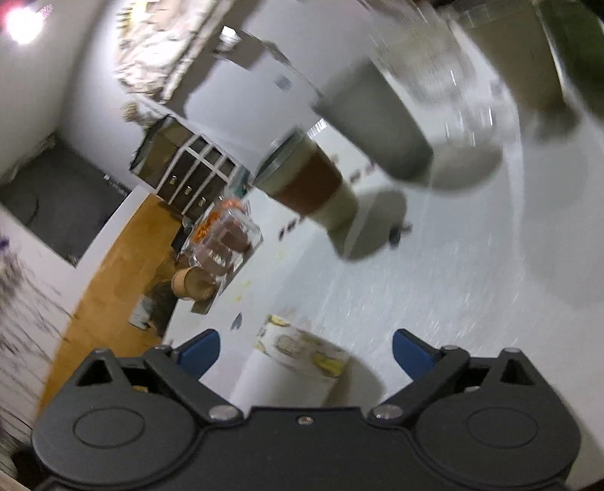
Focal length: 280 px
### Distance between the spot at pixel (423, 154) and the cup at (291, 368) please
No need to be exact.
Around 22 cm.

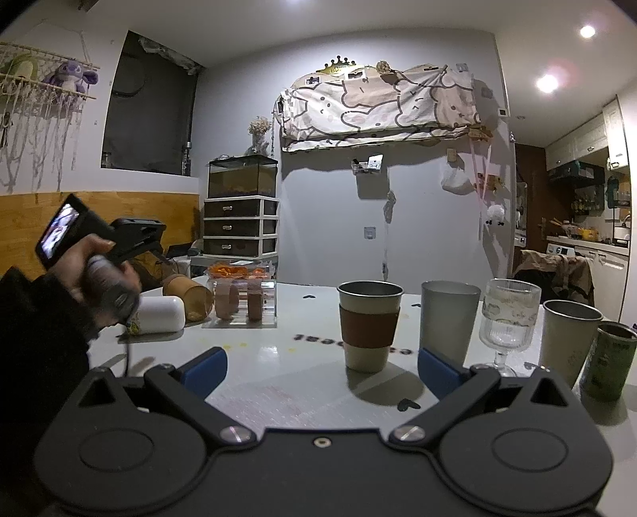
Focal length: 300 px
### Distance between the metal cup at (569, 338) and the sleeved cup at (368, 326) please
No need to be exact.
Around 24 cm.

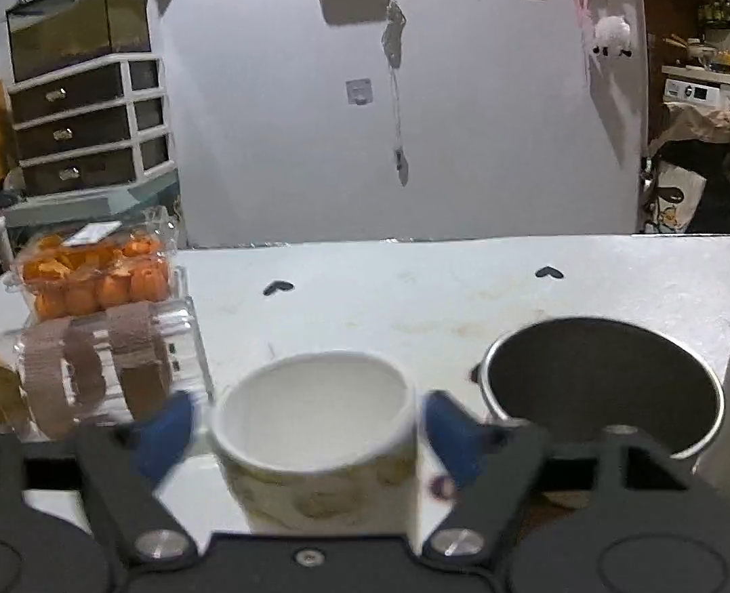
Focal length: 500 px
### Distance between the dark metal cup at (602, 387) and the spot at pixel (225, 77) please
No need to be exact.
Around 110 cm.

